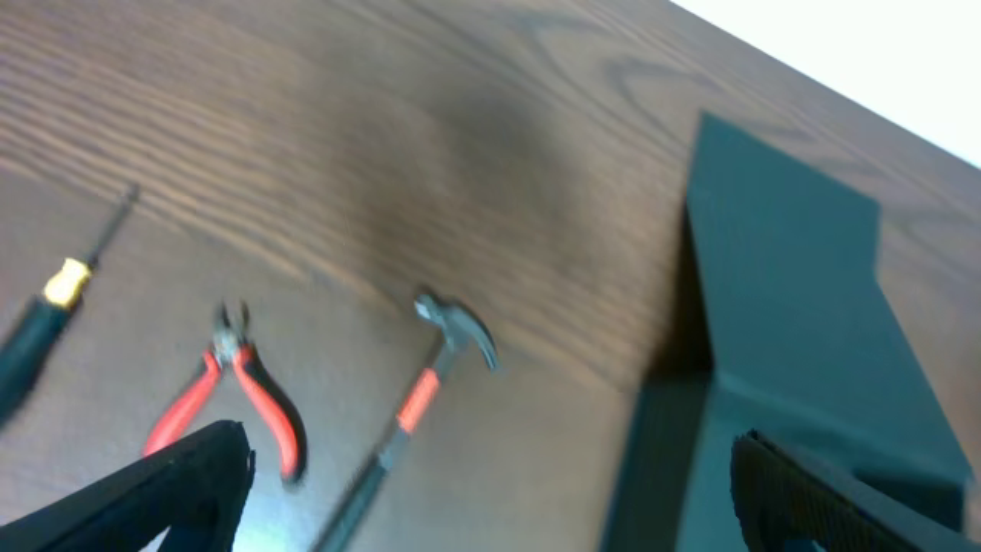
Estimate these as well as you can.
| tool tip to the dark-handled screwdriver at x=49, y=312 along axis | 153mm |
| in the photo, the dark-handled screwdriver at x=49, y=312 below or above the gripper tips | above |
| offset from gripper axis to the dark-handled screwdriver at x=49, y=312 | 233mm to the left, then 59mm down |
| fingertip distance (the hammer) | 226mm |
